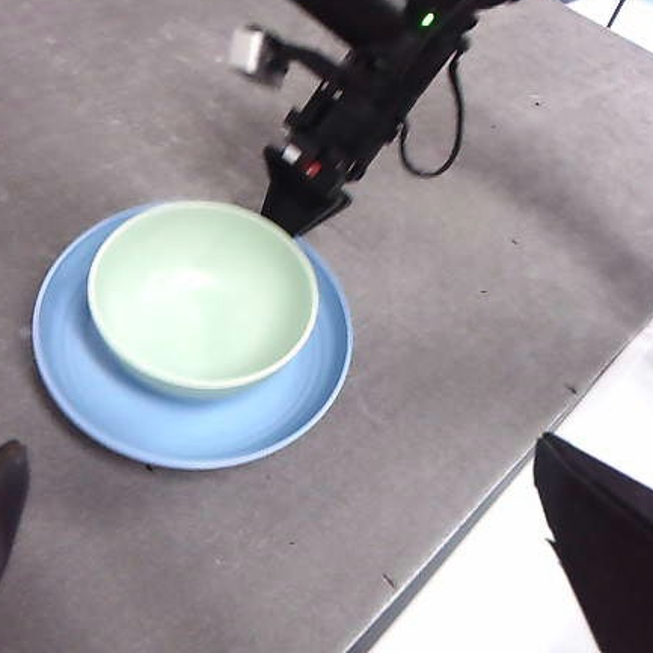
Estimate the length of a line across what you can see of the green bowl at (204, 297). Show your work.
Actual size ≈ 14.4 cm
Edges: (107, 343), (298, 247)
Size in pixels = √((298 - 107)² + (343 - 247)²) = 214 px
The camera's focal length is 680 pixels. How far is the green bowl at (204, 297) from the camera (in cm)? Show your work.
Depth = focal length · actual size / size in pixels = 680 · 14.4 / 214 = 45.8 cm
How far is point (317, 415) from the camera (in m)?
0.435
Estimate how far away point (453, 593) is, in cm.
40.8
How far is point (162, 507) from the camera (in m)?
0.409
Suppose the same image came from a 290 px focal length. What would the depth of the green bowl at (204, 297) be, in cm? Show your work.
Depth = focal length · actual size / size in pixels = 290 · 14.4 / 214 = 19.5 cm
